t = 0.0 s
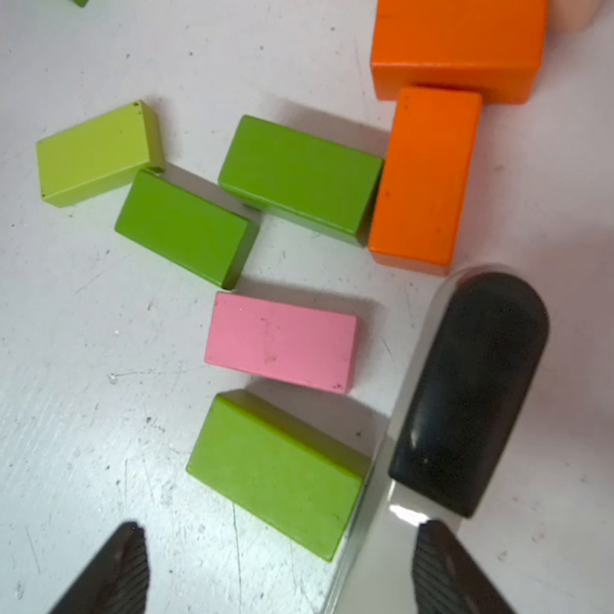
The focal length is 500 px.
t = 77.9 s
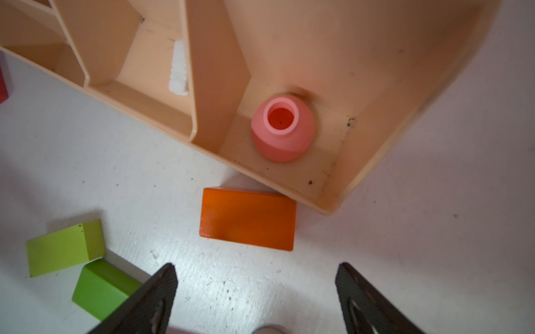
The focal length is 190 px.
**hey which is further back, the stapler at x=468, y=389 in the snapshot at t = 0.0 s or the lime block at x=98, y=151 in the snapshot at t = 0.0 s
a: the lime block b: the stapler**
a

